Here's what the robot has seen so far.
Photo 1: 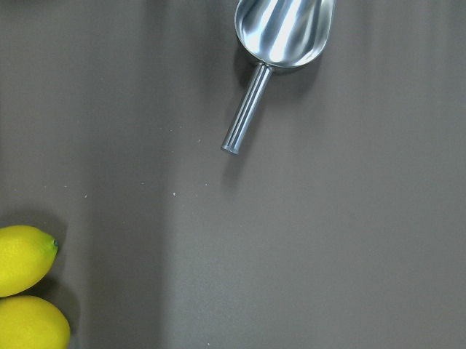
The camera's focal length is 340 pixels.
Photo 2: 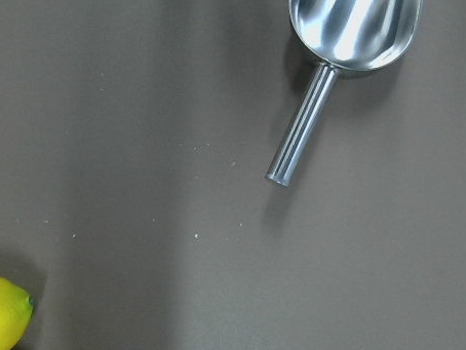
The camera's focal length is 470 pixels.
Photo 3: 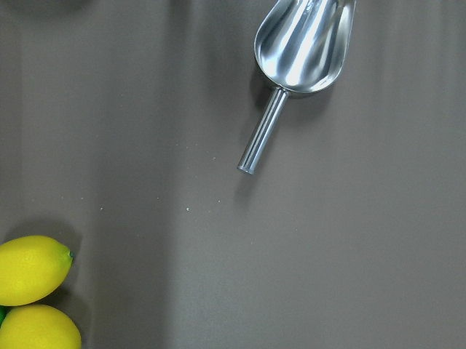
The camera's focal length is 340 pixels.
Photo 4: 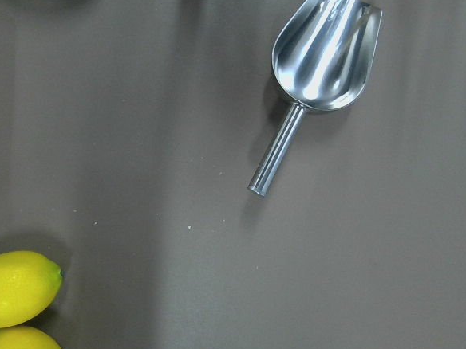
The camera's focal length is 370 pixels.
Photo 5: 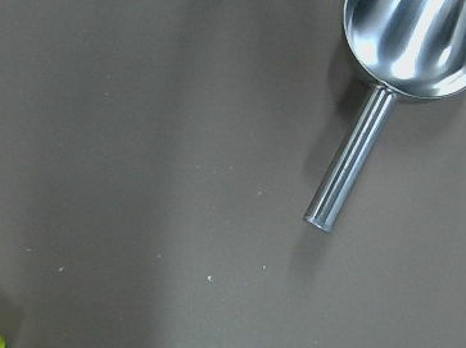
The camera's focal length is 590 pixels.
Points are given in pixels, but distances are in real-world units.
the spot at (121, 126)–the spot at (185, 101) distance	5 centimetres.
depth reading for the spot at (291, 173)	40 centimetres.
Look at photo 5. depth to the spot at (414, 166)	40 centimetres.
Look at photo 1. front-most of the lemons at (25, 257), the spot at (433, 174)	The lemons at (25, 257).
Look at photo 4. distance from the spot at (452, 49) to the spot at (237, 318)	38 centimetres.
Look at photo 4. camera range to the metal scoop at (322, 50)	38 centimetres.
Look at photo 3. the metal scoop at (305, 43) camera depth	38 centimetres.
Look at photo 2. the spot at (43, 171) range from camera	40 centimetres.
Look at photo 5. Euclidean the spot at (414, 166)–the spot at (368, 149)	7 centimetres.
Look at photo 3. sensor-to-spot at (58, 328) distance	34 centimetres.
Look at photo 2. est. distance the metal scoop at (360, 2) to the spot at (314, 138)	11 centimetres.
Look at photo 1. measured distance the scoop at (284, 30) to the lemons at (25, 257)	35 centimetres.
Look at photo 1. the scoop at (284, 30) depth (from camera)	36 centimetres.
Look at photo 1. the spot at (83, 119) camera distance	38 centimetres.
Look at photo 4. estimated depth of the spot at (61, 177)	38 centimetres.
